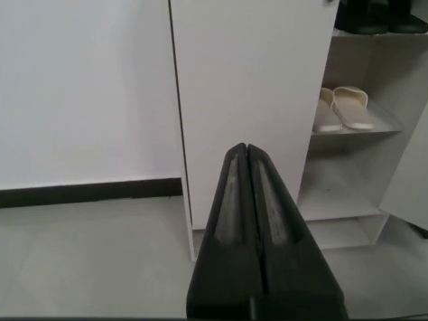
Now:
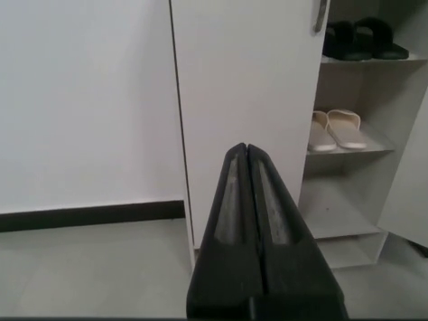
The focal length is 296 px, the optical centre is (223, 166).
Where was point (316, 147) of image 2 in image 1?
[321, 128]
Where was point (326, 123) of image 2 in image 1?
[331, 101]
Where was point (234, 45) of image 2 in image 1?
[237, 15]
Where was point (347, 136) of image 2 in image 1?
[353, 115]
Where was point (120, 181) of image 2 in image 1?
[116, 158]
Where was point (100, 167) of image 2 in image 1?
[95, 144]
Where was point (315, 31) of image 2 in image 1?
[328, 1]
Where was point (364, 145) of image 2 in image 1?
[371, 125]
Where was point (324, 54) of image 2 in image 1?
[336, 27]
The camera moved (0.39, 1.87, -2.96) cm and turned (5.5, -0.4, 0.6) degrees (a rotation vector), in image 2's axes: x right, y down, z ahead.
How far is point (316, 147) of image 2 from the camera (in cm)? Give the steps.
Match in image 1: (321, 128)
Lens distortion: small
With the camera's turn undone = (321, 128) rotated by (-5.5, 0.4, -0.6) degrees = (322, 156)
Parallax in y = 156 - 147 = 9 px, too small to triangulate
Depth by eye ≈ 66.0 cm
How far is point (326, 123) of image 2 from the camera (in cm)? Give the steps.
Match in image 1: (331, 101)
Lens distortion: small
With the camera's turn undone = (331, 101) rotated by (-5.5, 0.4, -0.6) degrees = (331, 129)
Parallax in y = 129 - 123 = 6 px, too small to triangulate
Depth by eye ≈ 72.5 cm
